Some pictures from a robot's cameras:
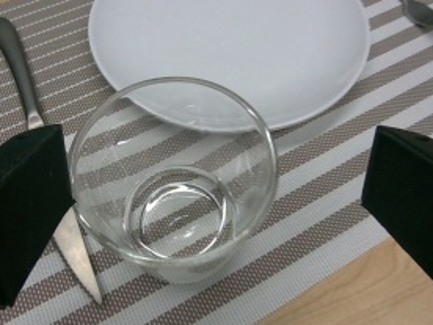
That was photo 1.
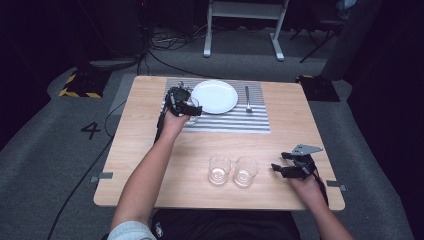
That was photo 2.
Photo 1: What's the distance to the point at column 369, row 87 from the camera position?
24.5 centimetres.

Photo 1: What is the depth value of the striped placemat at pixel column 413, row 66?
25.6 centimetres.

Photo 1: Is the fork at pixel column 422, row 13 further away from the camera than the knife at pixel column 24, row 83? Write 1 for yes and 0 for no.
1

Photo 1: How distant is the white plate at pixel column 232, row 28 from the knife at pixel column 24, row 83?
15.5 centimetres.

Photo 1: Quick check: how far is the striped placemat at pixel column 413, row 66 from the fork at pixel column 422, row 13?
5.8 centimetres.

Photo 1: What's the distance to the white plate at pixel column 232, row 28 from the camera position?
25.6 centimetres.

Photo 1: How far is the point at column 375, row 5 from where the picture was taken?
28.4 centimetres.

